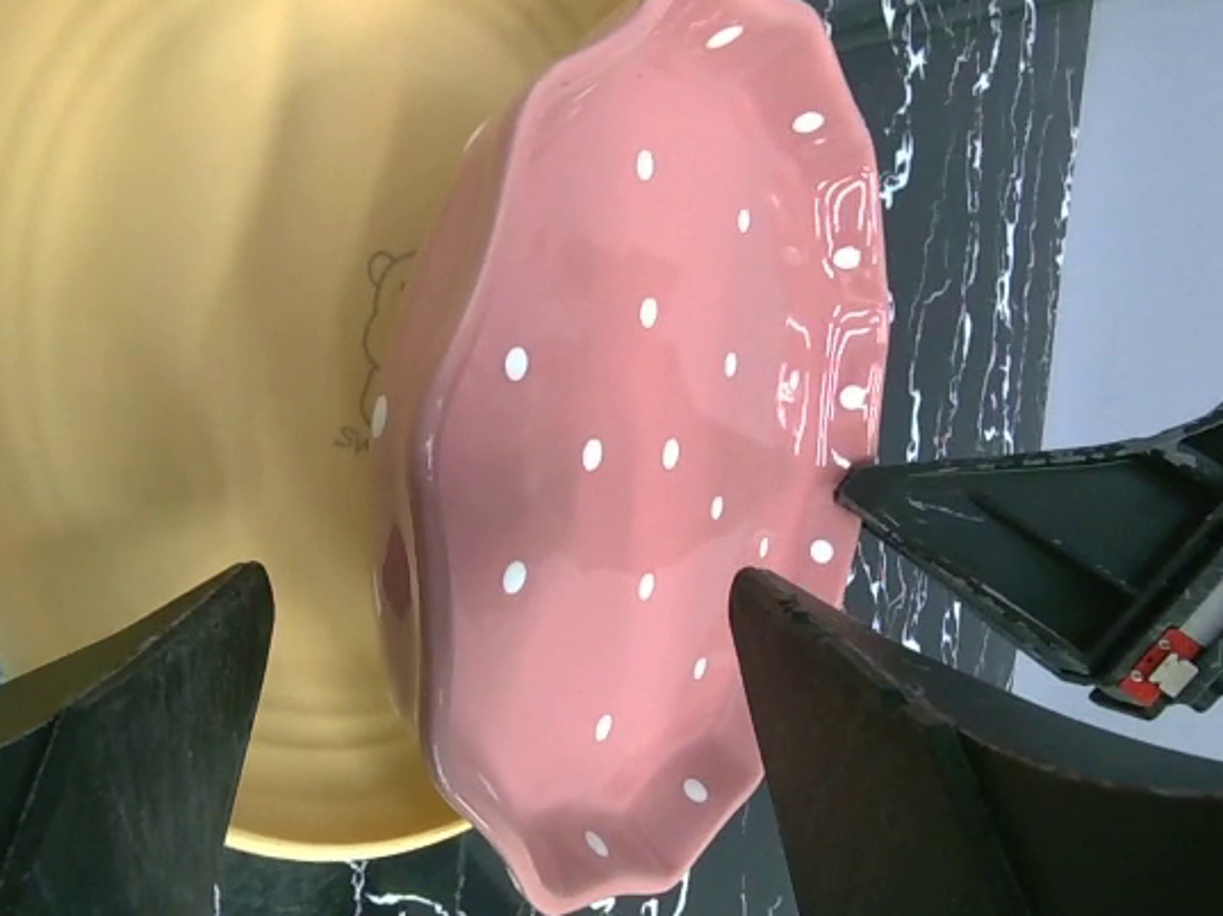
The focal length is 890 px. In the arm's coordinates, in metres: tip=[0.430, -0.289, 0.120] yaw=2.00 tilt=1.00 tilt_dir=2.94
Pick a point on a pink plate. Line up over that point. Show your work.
Pink plate: pixel (634, 374)
Spot straight below the gripper: (488, 583)
Offset right in the picture ≈ 0.046 m
Offset up in the picture ≈ 0.036 m
Picture right, in the arm's axes = (cos(yaw), sin(yaw)) = (cos(2.00), sin(2.00)) = (-0.416, 0.909)
Picture up, in the arm's axes = (-sin(yaw), cos(yaw)) = (-0.909, -0.416)
Move = offset right × picture right + offset up × picture up = 0.046 × (-0.416, 0.909) + 0.036 × (-0.909, -0.416) = (-0.052, 0.027) m
New position = tip + move = (0.430, -0.289) + (-0.052, 0.027) = (0.378, -0.262) m
Length of the move = √((-0.052)² + 0.027²) = 0.059 m
Already lined up (within 0.02 m)? 0.059 ≥ 0.02, so no
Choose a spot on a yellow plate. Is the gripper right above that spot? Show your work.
Yellow plate: pixel (192, 128)
Spot straight below the gripper: (488, 583)
Offset right in the picture ≈ -0.033 m
Offset up in the picture ≈ 0.076 m
Picture right, in the arm's axes = (cos(yaw), sin(yaw)) = (cos(2.00), sin(2.00)) = (-0.416, 0.909)
Picture up, in the arm's axes = (-sin(yaw), cos(yaw)) = (-0.909, -0.416)
Move = offset right × picture right + offset up × picture up = -0.033 × (-0.416, 0.909) + 0.076 × (-0.909, -0.416) = (-0.055, -0.062) m
New position = tip + move = (0.430, -0.289) + (-0.055, -0.062) = (0.375, -0.351) m
Length of the move = √((-0.055)² + (-0.062)²) = 0.083 m
Lined up (within 0.02 m)? 0.083 ≥ 0.02, so no
